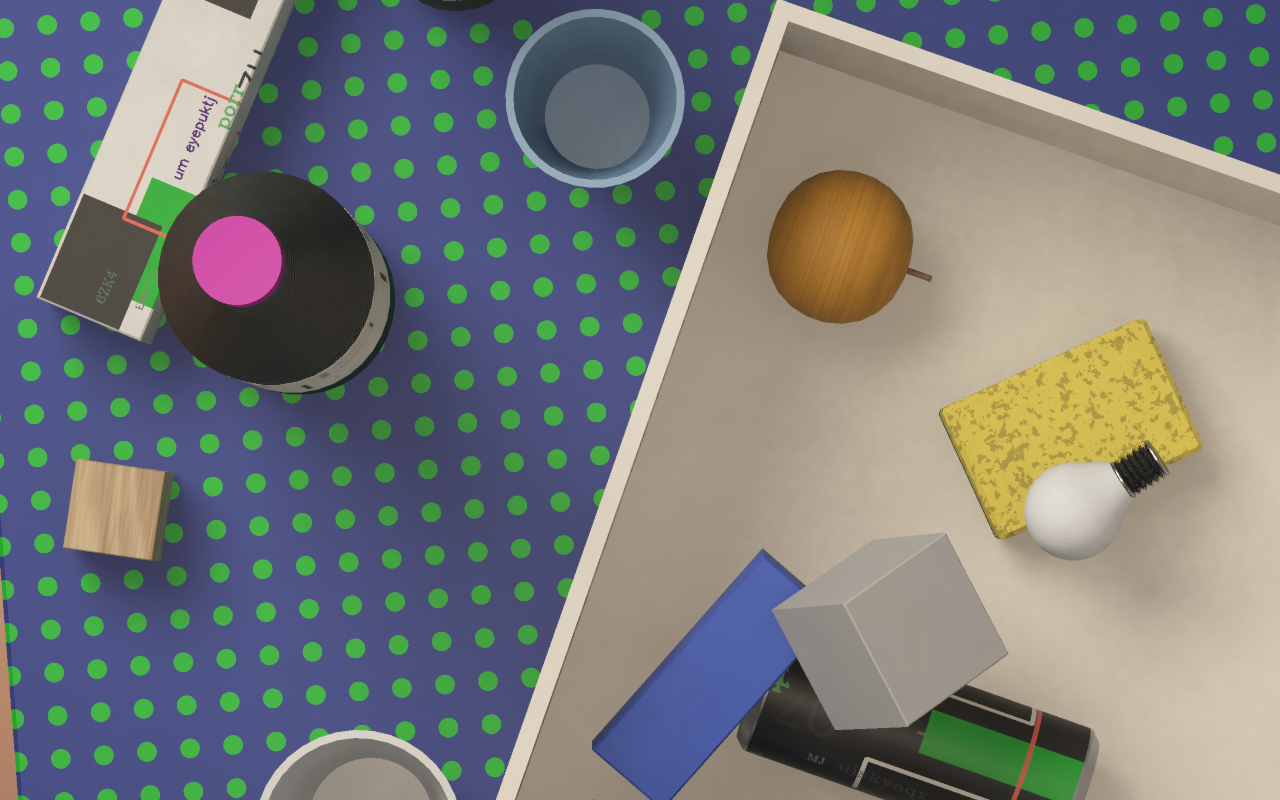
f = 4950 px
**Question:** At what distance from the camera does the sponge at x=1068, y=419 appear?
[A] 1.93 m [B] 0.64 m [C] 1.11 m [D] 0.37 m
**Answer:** A

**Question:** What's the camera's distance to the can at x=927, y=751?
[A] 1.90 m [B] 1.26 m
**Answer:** A

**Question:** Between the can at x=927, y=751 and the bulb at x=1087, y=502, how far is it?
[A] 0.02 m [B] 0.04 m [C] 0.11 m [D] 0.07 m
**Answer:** C

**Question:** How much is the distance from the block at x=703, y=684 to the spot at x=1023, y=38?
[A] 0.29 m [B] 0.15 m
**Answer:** A

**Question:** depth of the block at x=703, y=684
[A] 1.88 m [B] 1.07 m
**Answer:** A

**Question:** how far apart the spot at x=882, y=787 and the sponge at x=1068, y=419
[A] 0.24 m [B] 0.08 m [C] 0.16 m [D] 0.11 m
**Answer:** C

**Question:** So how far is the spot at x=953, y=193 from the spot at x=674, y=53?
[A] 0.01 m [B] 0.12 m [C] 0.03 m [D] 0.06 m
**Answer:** B

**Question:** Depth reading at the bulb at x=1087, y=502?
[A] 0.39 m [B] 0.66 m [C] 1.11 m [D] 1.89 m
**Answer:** D

